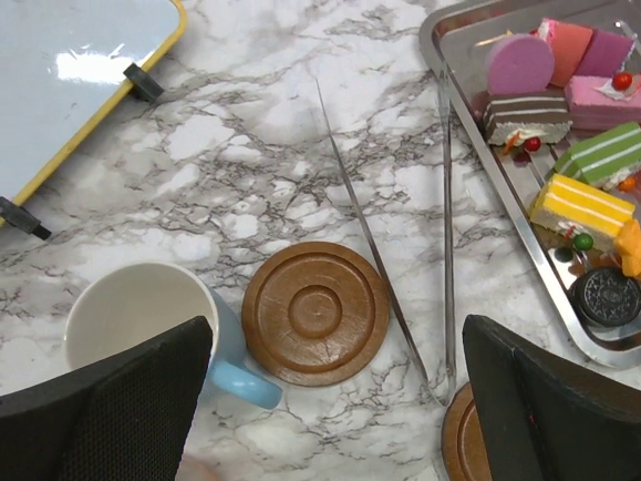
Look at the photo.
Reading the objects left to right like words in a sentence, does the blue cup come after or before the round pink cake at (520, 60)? before
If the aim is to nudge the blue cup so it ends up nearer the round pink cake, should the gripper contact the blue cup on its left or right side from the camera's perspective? left
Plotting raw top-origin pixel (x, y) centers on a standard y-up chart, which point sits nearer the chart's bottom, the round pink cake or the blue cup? the round pink cake
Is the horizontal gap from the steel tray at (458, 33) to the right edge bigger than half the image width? no
